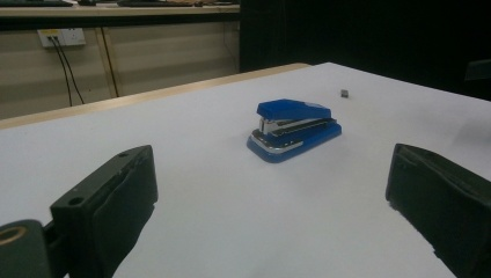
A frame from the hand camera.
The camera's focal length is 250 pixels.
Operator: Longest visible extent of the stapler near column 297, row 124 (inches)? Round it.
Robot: 5 inches
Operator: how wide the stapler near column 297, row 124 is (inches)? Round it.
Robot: 3 inches
